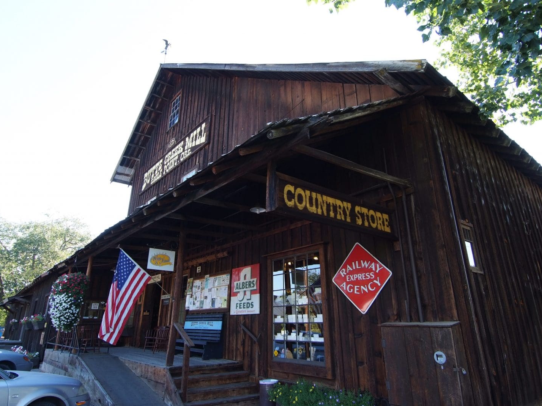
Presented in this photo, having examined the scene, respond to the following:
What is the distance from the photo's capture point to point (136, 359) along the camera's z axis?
26.0 feet

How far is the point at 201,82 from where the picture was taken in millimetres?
11905

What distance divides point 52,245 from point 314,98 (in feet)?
115

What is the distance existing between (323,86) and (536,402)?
21.0 feet

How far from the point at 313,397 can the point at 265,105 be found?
6457 mm

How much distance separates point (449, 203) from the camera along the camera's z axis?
5067 mm

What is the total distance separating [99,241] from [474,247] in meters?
8.05

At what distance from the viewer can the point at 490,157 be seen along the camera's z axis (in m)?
7.51

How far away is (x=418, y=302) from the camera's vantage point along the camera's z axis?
469cm

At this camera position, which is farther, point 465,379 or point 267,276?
point 267,276

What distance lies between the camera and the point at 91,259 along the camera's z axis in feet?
33.0

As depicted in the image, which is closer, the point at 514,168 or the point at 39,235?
the point at 514,168

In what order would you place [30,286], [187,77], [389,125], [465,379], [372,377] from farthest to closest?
[30,286] → [187,77] → [389,125] → [372,377] → [465,379]

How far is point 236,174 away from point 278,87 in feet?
15.2

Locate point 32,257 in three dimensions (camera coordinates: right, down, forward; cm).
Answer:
(-2199, 505, 3245)

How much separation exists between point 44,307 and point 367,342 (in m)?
15.1

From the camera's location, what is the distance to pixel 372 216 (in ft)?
16.0

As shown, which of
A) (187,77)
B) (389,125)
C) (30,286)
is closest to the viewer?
(389,125)

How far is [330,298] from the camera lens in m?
5.91

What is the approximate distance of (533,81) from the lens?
251 inches

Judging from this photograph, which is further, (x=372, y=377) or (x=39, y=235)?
(x=39, y=235)

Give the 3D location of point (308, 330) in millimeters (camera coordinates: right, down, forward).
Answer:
(656, 2223, 6202)

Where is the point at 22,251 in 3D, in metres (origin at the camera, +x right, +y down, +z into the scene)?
(-22.42, 4.33, 31.75)
